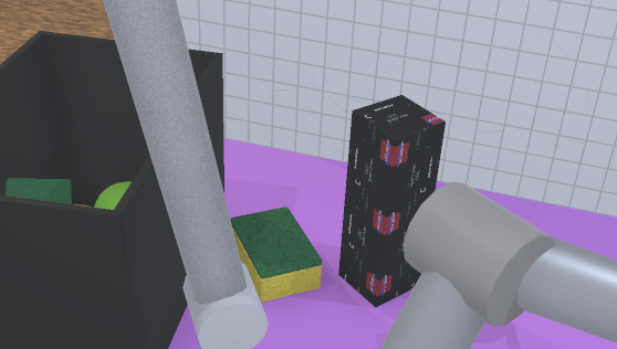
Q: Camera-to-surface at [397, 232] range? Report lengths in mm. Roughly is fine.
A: Estimated at 830 millimeters.
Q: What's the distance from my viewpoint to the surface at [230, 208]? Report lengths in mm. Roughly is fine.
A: Around 1014 millimeters.
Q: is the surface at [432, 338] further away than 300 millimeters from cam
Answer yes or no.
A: yes
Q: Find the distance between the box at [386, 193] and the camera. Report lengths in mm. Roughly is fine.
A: Roughly 794 millimeters from the viewpoint.
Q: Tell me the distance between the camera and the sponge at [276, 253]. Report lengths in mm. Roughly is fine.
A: Estimated at 882 millimeters.
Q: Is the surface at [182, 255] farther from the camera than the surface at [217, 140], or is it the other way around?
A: That's the surface at [217, 140].
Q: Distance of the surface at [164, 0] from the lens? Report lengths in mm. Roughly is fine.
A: Somewhere near 490 millimeters.
